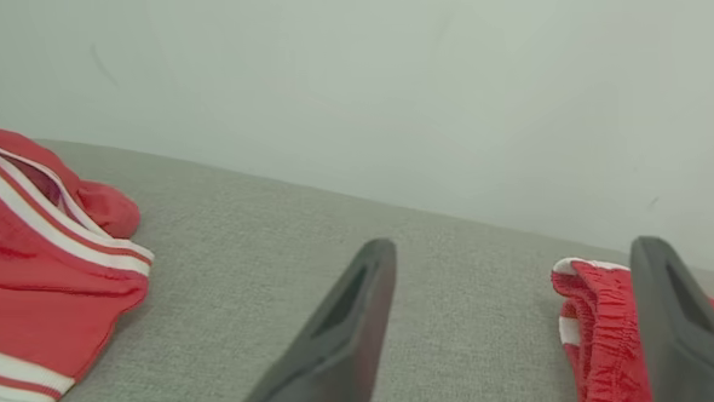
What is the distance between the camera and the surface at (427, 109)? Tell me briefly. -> About 63.7 centimeters.
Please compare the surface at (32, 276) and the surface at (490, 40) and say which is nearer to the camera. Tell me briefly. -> The surface at (32, 276), I think.
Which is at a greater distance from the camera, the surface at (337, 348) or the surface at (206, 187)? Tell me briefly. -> That would be the surface at (206, 187).
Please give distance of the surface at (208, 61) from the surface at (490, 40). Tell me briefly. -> They're about 28.9 centimeters apart.
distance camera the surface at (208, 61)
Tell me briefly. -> It's about 66.1 centimeters away.
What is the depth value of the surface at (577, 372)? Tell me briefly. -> That's 30.1 centimeters.
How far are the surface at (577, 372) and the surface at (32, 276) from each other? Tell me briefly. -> Estimated: 27.4 centimeters.
